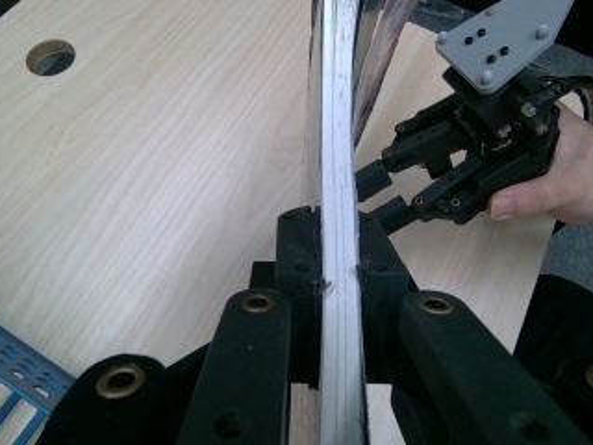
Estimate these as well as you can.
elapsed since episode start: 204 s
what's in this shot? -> A black gripper holds a thin white-edged item upright over a light wood table, with a second black gripper and a person's hand at the right.
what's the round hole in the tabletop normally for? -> routing cables through
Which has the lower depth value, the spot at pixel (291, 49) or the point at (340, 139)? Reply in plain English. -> The point at (340, 139) sits closer.
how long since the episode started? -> 204 s
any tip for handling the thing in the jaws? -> grip it firmly but gently
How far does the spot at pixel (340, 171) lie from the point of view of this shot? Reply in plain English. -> 9.0 cm.
